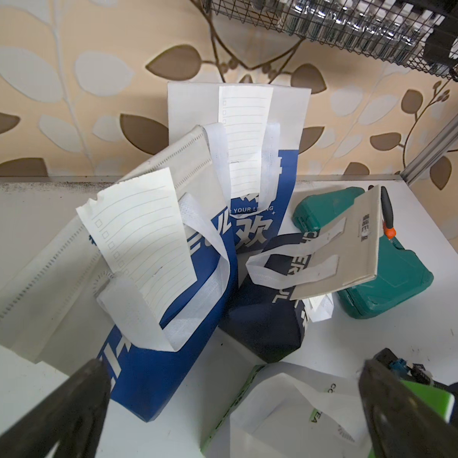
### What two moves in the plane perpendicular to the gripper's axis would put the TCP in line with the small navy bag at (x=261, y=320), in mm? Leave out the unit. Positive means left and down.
[-34, 153]

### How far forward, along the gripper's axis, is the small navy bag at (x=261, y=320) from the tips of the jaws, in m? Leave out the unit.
0.174

